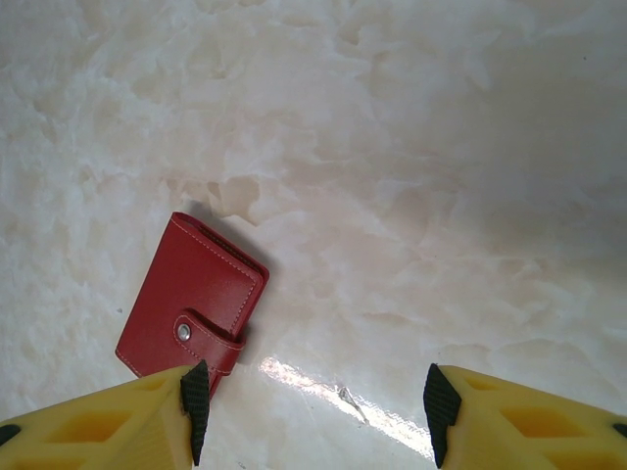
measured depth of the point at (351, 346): 19.6cm
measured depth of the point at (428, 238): 17.9cm
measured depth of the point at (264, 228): 22.1cm
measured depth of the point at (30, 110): 33.5cm
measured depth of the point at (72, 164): 30.6cm
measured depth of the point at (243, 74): 22.9cm
